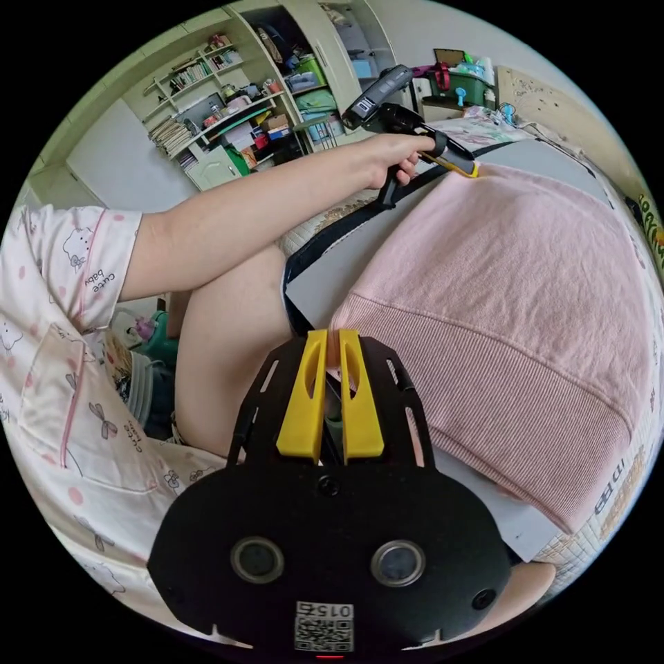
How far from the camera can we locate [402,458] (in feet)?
0.179

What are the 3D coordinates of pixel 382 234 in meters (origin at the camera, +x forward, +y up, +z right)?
(0.195, 0.114, 0.060)

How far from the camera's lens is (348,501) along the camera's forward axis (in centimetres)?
4.1

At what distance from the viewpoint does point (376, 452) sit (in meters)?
0.058

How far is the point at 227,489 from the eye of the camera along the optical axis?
41 mm

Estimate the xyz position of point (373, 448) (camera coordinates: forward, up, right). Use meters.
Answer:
(0.059, -0.038, 0.015)

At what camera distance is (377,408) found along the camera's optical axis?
0.072m

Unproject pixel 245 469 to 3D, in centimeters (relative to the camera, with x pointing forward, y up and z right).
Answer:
(4.7, -4.0, -2.5)

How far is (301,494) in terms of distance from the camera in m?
0.042

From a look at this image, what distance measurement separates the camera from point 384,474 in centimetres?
4.6

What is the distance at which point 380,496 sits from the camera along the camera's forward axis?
0.135ft

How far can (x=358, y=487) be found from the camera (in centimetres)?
4.4
